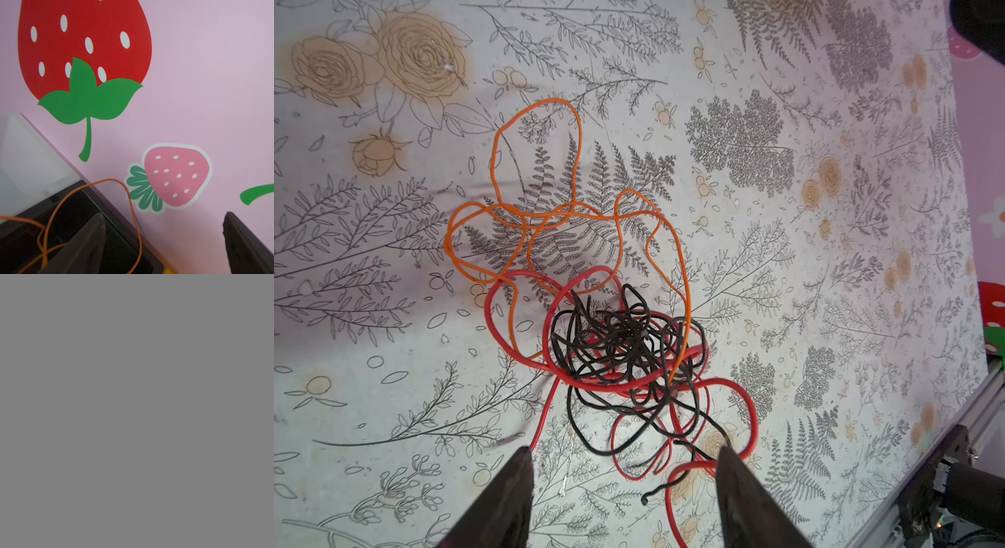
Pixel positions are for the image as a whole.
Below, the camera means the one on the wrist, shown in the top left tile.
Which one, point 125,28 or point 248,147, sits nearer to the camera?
point 248,147

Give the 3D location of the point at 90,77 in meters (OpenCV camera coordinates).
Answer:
(-0.048, -0.061, 0.183)

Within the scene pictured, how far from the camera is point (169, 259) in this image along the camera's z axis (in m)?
0.186

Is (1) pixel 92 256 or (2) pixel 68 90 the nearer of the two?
(1) pixel 92 256

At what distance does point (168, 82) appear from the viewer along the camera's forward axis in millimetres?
148

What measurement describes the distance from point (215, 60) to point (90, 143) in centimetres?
15.7

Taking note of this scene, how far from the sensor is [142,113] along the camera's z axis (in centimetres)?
16.5

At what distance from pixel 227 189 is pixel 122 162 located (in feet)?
0.370

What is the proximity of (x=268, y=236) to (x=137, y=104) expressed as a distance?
17.3 cm

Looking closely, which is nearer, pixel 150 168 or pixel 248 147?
pixel 248 147

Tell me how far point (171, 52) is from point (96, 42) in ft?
0.264

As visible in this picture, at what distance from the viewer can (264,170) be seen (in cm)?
12.6

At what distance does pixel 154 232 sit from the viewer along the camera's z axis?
7.36 inches

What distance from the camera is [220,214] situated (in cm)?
15.1

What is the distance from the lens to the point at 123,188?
19.3 centimetres

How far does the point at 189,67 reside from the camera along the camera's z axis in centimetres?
13.7

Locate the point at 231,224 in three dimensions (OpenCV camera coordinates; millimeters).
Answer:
(49, 43, 78)

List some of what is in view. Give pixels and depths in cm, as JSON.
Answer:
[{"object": "black bin", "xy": [0, 241], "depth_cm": 12.9}]
